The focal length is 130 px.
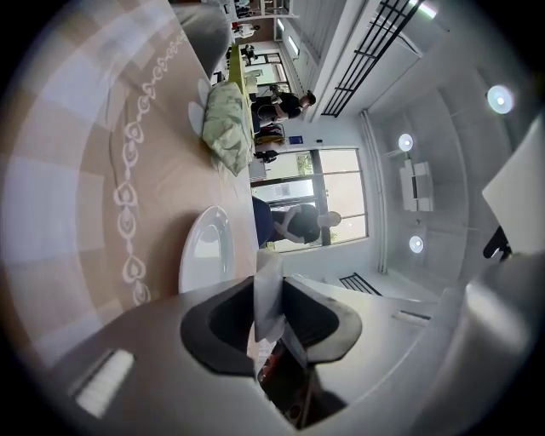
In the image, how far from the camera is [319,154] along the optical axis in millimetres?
3880

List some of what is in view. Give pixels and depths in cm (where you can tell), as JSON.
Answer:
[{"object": "plate", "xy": [208, 249], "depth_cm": 15.4}, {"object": "small thin white packet", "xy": [266, 286]}]

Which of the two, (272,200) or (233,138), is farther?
(272,200)

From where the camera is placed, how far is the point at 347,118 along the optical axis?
3.581m

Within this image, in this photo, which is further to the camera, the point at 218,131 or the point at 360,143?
the point at 360,143

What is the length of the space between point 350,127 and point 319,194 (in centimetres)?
276.2

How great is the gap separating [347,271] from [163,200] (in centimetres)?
530.6

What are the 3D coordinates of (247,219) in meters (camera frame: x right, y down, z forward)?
(-0.082, 0.011, 0.411)

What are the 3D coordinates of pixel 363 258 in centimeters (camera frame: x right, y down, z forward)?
(333.0, 157.2, 405.9)

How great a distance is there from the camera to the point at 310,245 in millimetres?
4179

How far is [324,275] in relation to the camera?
407.3 cm

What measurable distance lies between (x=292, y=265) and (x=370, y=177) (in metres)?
4.043

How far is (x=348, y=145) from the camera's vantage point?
3.711 meters

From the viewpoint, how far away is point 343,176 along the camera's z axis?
12.933ft

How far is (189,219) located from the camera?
130 mm

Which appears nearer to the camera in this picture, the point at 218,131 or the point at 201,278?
the point at 201,278

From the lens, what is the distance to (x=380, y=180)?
3483 mm

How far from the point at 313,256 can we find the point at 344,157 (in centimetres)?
351.8
